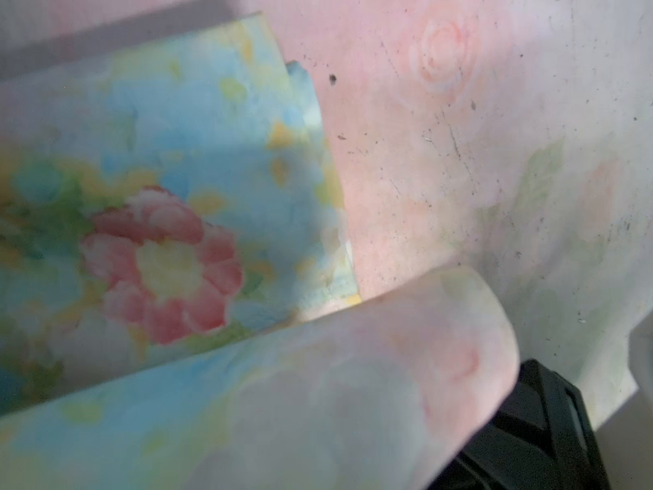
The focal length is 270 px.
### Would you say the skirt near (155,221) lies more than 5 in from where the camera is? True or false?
false

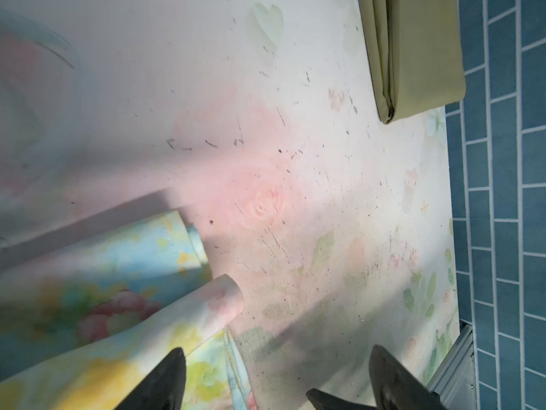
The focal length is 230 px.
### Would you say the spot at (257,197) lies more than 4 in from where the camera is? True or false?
true

